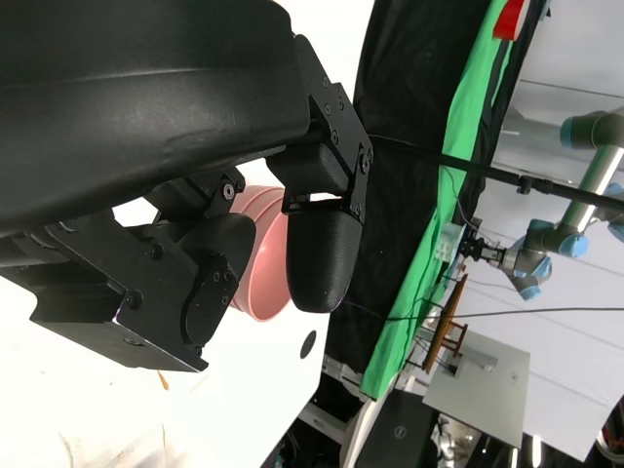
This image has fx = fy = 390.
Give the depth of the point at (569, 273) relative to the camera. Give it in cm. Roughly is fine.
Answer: 180
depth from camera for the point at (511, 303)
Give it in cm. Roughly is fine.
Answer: 197
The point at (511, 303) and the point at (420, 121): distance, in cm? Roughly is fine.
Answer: 150
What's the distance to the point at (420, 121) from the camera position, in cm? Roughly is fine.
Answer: 83
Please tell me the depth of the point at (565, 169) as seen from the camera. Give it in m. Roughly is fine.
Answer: 1.56
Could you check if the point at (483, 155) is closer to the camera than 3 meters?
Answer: yes
